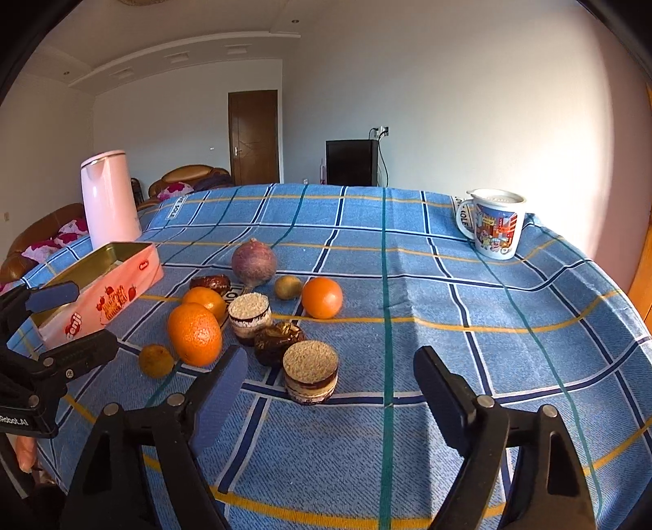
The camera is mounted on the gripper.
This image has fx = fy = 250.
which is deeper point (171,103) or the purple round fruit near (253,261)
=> point (171,103)
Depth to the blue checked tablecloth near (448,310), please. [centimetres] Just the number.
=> 21.7
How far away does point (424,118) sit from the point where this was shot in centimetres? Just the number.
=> 118.3
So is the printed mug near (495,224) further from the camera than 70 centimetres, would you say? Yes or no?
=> no
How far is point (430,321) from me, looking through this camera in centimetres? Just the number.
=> 20.3
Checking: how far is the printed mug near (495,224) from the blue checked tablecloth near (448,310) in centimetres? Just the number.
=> 19.2
